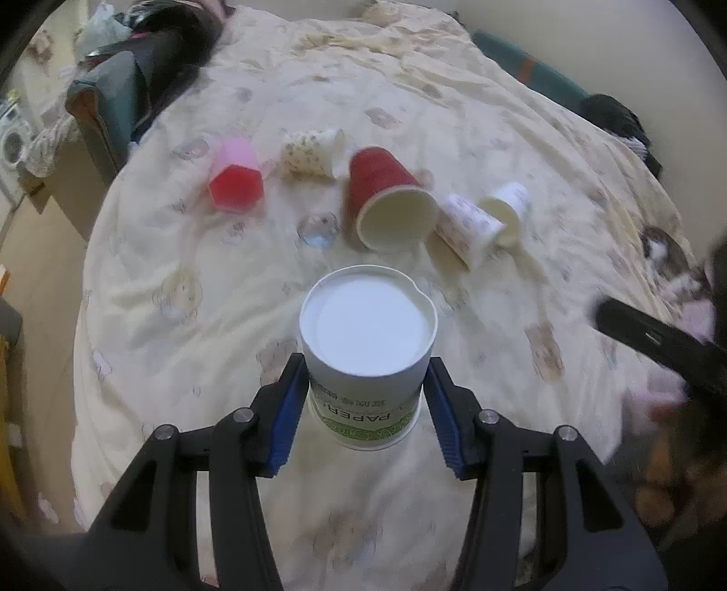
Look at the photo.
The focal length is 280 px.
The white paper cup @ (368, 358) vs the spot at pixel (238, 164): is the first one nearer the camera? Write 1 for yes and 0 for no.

1

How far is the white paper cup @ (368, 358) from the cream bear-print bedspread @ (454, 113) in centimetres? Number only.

60.7

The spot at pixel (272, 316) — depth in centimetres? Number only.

24.9

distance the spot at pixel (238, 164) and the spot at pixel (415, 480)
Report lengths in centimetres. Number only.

34.4

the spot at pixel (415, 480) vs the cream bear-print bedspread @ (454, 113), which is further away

cream bear-print bedspread @ (454, 113)

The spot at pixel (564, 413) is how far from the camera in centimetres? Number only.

23.1

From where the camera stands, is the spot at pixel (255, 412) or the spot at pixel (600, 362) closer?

spot at pixel (255, 412)

